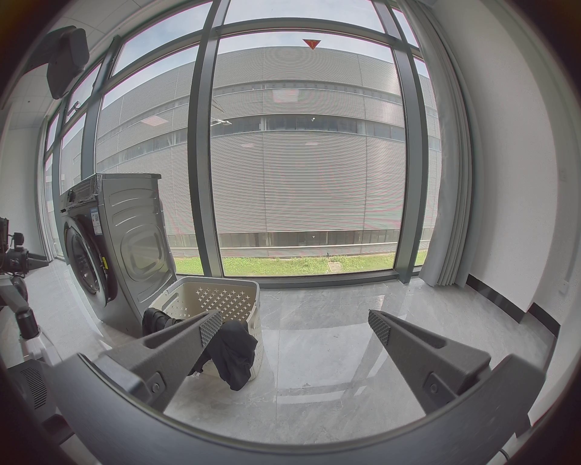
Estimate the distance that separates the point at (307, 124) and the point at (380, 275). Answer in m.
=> 1.24 metres
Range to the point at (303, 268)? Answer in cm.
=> 118 centimetres
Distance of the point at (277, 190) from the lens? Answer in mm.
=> 1006 millimetres
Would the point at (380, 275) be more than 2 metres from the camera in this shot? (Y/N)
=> N
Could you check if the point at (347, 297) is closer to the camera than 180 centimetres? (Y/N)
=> Y
